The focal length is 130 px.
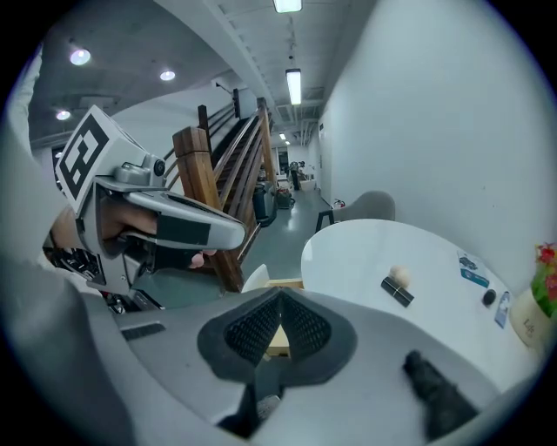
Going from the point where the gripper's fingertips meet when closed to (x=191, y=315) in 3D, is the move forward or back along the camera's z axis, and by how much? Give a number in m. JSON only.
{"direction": "back", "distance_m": 0.056}

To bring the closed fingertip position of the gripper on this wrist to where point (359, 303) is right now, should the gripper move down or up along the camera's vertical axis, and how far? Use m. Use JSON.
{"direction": "down", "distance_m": 0.105}

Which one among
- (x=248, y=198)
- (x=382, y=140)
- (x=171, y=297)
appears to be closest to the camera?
(x=382, y=140)

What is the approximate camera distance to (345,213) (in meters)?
0.959

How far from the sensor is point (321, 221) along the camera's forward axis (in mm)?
992

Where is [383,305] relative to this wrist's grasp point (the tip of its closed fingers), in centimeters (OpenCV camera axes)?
(20.3, 10.9, 8.5)

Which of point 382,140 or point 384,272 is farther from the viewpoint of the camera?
point 382,140

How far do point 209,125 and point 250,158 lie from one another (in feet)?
7.193

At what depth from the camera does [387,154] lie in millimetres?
709

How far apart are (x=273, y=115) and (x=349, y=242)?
4007 millimetres

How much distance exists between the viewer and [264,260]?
149.7cm

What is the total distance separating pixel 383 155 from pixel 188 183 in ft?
4.392

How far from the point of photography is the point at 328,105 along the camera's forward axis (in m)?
1.896

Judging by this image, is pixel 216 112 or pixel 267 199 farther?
pixel 216 112

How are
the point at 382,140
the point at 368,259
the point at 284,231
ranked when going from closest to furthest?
the point at 368,259 < the point at 382,140 < the point at 284,231

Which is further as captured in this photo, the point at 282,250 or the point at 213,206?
the point at 282,250

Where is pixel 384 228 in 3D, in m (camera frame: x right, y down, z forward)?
(0.392, 0.025, 0.432)

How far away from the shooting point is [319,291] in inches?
9.97

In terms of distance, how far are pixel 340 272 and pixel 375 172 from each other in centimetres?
102.5

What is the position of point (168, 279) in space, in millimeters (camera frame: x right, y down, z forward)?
(-1389, 693, 1223)

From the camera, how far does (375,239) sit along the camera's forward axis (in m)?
0.385

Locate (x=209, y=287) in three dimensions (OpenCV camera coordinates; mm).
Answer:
(-741, 665, 1146)

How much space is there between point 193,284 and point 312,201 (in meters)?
3.082

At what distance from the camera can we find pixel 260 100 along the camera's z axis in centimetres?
198.6

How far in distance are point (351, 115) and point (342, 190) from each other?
102.5 centimetres

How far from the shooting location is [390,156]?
682mm

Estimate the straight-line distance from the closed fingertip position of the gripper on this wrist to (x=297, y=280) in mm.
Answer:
374
